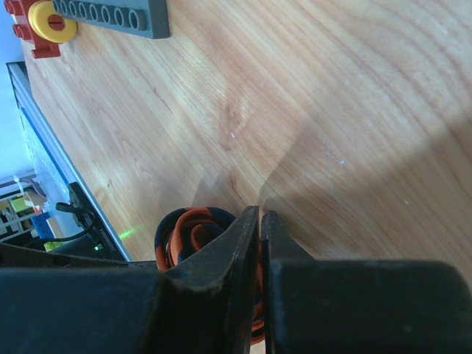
**Question:** Which direction, left or right, aligns the end effector with the grey studded baseplate?
**Answer:** left

**Question:** How far past the fingertips, in the pointing direction, is the grey studded baseplate, in inches?
**Answer:** 3.1

